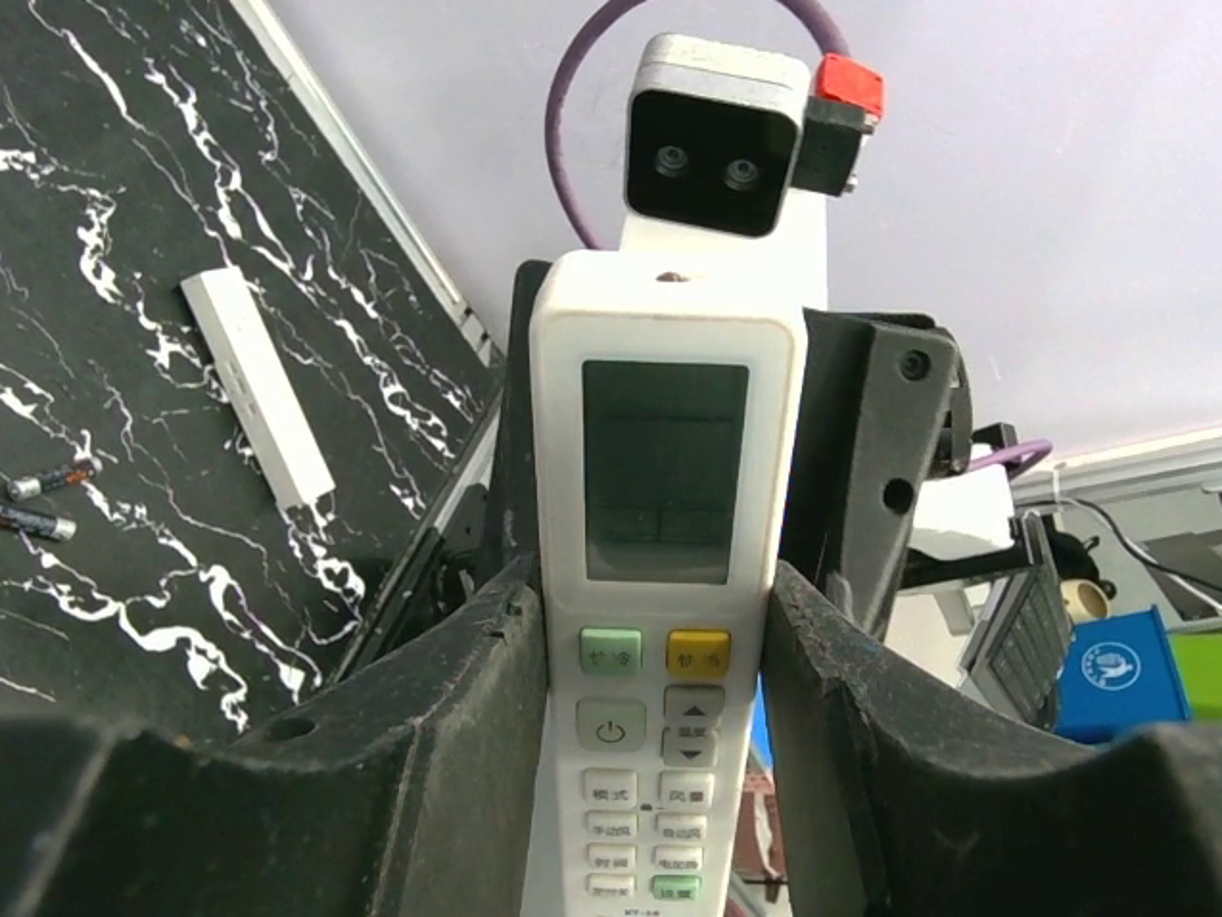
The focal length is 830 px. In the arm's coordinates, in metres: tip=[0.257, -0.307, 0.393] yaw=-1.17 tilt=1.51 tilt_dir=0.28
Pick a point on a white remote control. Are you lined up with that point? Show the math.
White remote control: at (666, 336)
Spot straight below the gripper: left of the picture
Offset right in the picture ≈ -0.050 m, ignoring height (the point only appears right of the landing spot because of the viewpoint)
Offset up in the picture ≈ 0.005 m
Picture right, in the arm's axes = (cos(yaw), sin(yaw)) = (cos(-1.17), sin(-1.17)) = (0.390, -0.921)
Picture up, in the arm's axes = (-sin(yaw), cos(yaw)) = (0.921, 0.390)
Move = offset right × picture right + offset up × picture up = -0.050 × (0.390, -0.921) + 0.005 × (0.921, 0.390) = (-0.015, 0.048) m
New position = tip + move = (0.257, -0.307) + (-0.015, 0.048) = (0.242, -0.259) m
Length of the move = √((-0.015)² + 0.048²) = 0.050 m
Lined up (within 0.02 m)? 0.050 ≥ 0.02, so no
